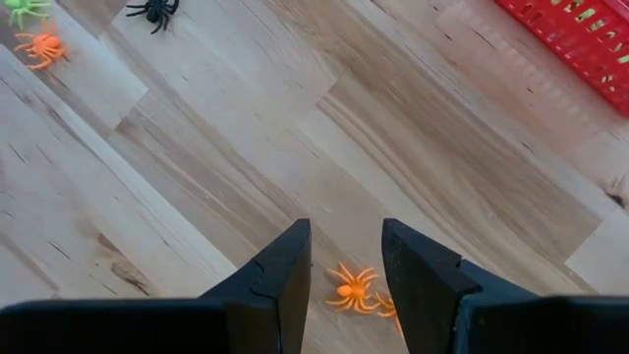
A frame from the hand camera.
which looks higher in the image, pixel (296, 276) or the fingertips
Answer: the fingertips
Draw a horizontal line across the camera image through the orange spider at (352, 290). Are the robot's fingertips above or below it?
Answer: above
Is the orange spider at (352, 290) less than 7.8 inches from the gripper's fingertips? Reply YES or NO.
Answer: YES
